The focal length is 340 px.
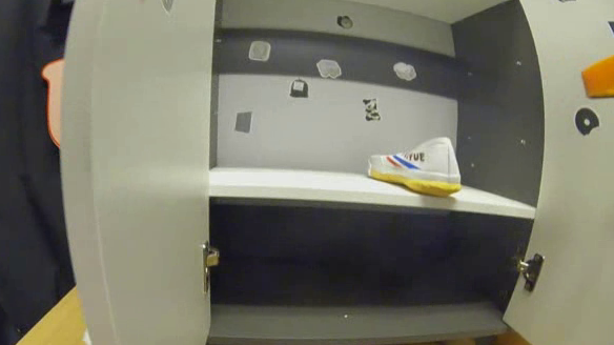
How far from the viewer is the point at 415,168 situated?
1.377 ft

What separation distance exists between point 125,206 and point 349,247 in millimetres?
577

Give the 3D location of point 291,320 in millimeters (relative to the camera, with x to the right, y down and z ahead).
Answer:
(-15, 221, 407)

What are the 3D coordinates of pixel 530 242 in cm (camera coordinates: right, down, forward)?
(34.3, 8.9, 42.0)

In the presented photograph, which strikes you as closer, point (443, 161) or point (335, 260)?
point (443, 161)

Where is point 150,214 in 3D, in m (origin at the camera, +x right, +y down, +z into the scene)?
(-0.093, 0.025, 0.184)

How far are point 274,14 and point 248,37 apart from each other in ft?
0.29

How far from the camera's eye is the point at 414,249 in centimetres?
69.7

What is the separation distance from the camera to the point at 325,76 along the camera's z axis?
689mm

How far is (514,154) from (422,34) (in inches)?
15.27

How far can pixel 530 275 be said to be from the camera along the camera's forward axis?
15.74 inches

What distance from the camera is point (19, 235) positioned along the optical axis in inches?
27.08

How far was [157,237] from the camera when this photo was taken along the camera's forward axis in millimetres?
194

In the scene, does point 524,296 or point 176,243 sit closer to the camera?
point 176,243

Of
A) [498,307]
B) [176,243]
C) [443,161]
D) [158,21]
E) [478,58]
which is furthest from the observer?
[478,58]

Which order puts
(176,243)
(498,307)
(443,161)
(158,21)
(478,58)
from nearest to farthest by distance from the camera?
(158,21)
(176,243)
(443,161)
(498,307)
(478,58)

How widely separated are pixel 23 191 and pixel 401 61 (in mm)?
1060

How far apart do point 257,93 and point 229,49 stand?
123 mm

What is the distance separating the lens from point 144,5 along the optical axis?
0.16 metres

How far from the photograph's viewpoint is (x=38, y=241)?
2.433 ft

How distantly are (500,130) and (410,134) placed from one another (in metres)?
0.21

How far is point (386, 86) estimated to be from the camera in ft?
2.33

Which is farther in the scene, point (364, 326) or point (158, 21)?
point (364, 326)
